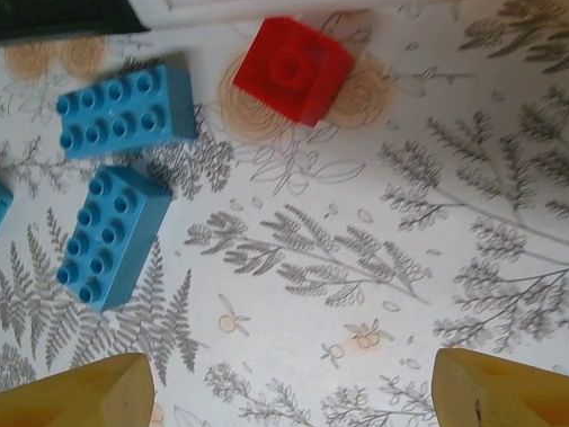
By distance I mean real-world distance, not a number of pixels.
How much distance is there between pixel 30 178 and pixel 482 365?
0.818 ft

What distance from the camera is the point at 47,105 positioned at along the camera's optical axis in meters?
0.238

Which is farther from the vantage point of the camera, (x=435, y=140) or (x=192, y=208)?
(x=192, y=208)

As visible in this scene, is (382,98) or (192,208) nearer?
(382,98)

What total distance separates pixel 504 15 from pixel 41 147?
9.18 inches

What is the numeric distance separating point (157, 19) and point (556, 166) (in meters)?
0.152

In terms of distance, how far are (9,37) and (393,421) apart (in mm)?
238

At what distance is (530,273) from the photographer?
0.154m

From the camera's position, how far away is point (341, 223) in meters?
0.179

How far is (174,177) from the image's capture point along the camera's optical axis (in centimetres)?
20.9

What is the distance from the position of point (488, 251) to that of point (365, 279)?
0.047 metres

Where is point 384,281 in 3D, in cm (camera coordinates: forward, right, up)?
(17.4, 4.0, -2.7)

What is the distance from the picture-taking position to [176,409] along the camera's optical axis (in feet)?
0.717

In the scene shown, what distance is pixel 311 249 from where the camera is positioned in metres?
0.185

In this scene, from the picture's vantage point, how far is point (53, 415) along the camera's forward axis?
0.228 feet

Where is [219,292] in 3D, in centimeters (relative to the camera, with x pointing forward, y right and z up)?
(20.4, -3.0, -3.6)

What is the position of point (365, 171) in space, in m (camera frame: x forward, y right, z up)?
(0.174, 0.032, 0.017)

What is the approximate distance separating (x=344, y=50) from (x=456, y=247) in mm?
83

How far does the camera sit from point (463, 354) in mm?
86

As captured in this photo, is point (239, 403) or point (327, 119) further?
point (239, 403)

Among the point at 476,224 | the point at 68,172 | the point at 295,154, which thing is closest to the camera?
the point at 476,224

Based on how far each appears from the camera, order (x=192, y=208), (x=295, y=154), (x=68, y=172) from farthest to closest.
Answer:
(x=68, y=172) → (x=192, y=208) → (x=295, y=154)

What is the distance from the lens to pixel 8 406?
0.233 ft
